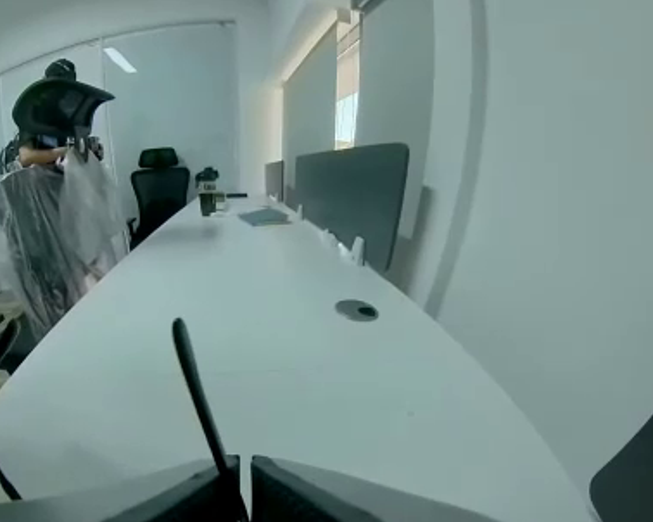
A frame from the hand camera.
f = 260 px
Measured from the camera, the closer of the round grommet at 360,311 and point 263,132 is the round grommet at 360,311.
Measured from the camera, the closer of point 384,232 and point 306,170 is point 384,232.
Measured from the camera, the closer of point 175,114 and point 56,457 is point 56,457.
